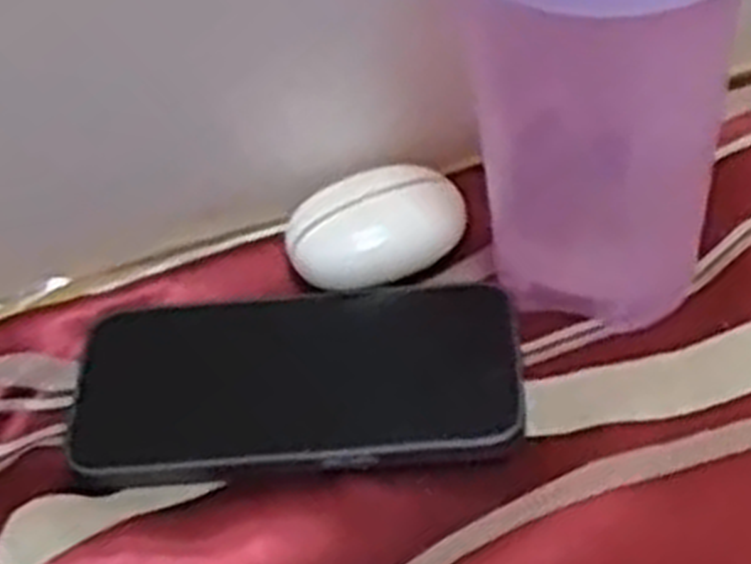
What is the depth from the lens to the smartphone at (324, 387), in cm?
41.7
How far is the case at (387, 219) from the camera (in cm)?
44.8
